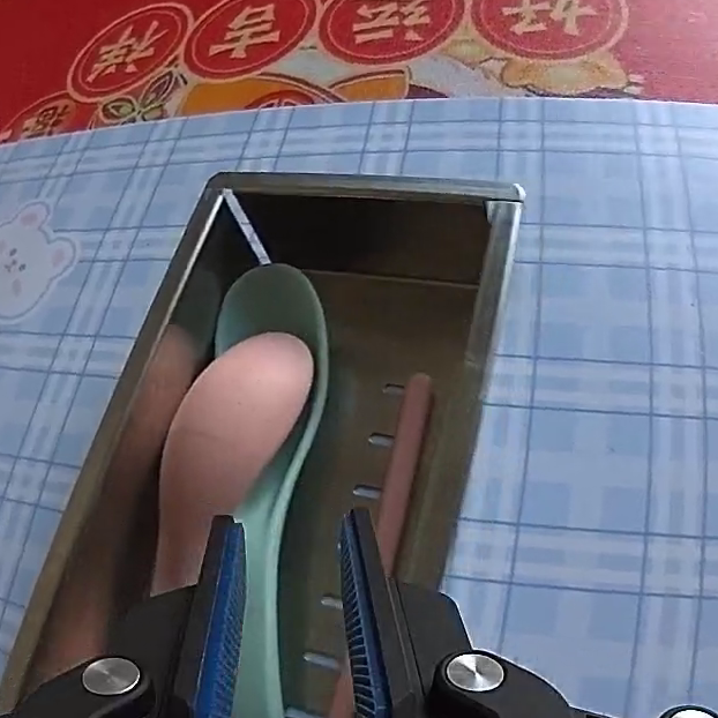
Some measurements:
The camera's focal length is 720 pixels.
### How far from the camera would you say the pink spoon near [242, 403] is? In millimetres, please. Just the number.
190

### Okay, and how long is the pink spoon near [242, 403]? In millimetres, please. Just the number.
67

